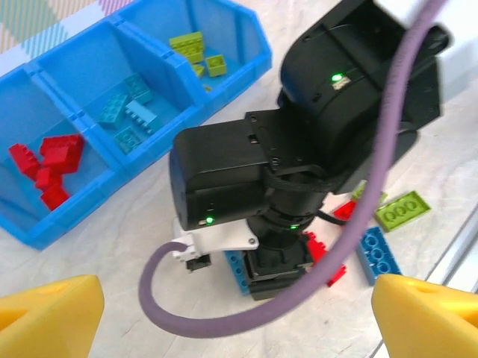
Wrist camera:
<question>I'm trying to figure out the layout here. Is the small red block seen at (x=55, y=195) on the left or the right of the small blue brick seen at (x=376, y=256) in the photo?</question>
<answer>left</answer>
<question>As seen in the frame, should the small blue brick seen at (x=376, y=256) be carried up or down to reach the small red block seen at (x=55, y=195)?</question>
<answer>up</answer>
